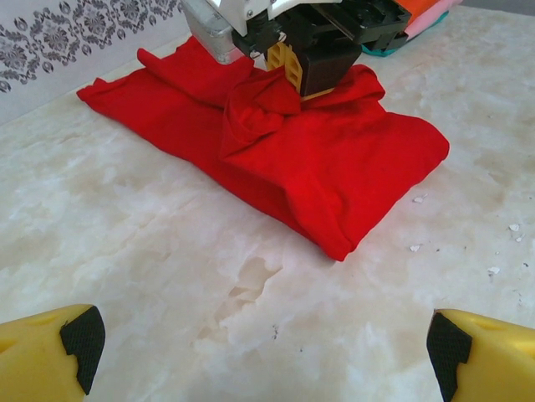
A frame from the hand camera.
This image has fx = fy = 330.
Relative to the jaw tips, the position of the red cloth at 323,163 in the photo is higher.
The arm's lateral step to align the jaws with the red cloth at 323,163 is 4.9 cm to the right.
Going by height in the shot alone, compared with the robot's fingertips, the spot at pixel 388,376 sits lower.
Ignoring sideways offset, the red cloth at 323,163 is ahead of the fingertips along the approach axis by 19.1 cm.
